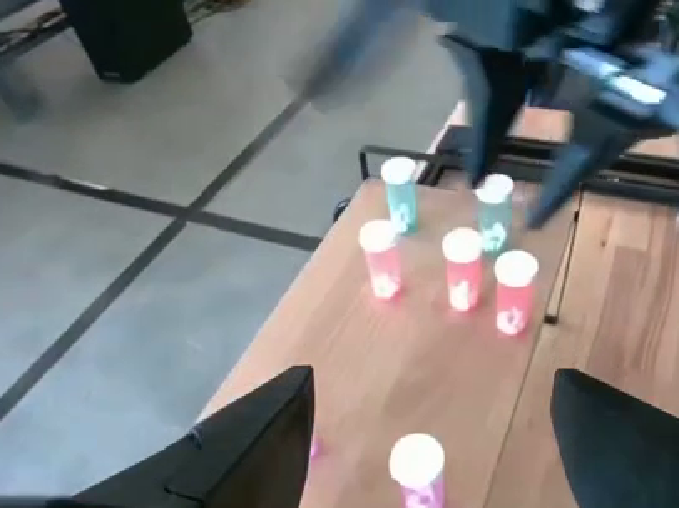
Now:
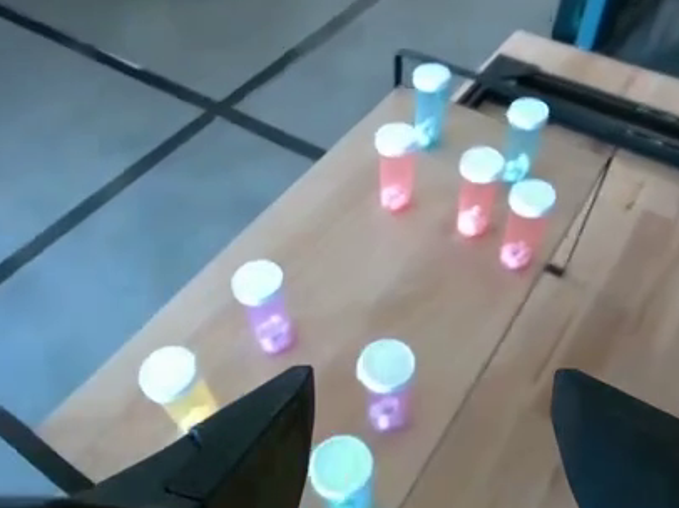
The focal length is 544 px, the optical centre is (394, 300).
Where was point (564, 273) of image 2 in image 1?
[558, 320]
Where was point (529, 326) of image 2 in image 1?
[535, 380]
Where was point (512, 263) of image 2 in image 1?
[510, 330]
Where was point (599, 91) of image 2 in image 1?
[550, 142]
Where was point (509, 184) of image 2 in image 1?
[491, 255]
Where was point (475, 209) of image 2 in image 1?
[464, 284]
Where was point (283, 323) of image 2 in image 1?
hidden
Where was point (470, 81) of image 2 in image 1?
[427, 161]
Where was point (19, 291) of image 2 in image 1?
[16, 430]
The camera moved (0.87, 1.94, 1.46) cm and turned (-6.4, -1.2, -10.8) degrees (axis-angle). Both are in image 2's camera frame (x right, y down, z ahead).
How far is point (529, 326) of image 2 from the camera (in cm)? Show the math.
Match in image 1: (535, 380)
Lens distortion: small
Corrected for the turn = (535, 380) rotated by (6.4, 1.2, 10.8) degrees = (534, 345)
Parallax in y = 345 − 326 = 19 px
Pixels from centre = 345 − 300 = 45 px
Depth = (focal length × move down − pixels from centre × move ahead) / parallax = (544 × 1.94 − 45 × 1.46) / 19 = (1055.36 − 65.7) / 19 = 989.66 / 19 = 52.1 cm
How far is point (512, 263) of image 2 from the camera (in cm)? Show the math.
Match in image 1: (510, 330)
Lens distortion: small
Corrected for the turn = (510, 330) rotated by (6.4, 1.2, 10.8) degrees = (520, 292)
Parallax in y = 292 − 263 = 29 px
Pixels from centre = 292 − 300 = -8 px
Depth = (focal length × move down − pixels from centre × move ahead) / parallax = (544 × 1.94 − (-8) × 1.46) / 29 = (1055.36 − (-11.68)) / 29 = 1067.04 / 29 = 36.8 cm
